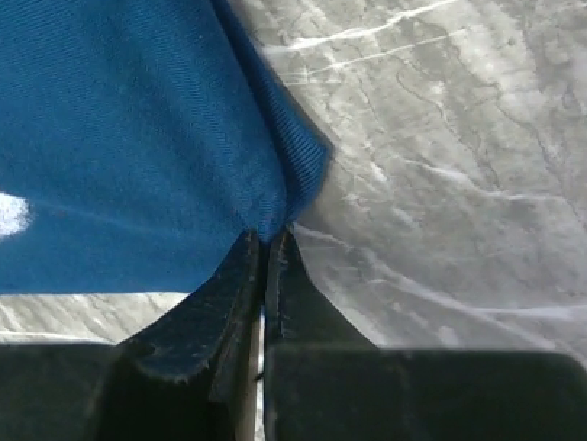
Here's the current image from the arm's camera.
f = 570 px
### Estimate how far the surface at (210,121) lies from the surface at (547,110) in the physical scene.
around 7.6 centimeters

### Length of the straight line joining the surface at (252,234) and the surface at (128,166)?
around 4.3 centimeters

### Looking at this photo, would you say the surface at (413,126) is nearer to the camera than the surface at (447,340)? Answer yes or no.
yes

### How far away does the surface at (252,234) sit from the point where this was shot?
around 14.2 centimeters

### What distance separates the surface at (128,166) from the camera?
around 15.7 centimeters

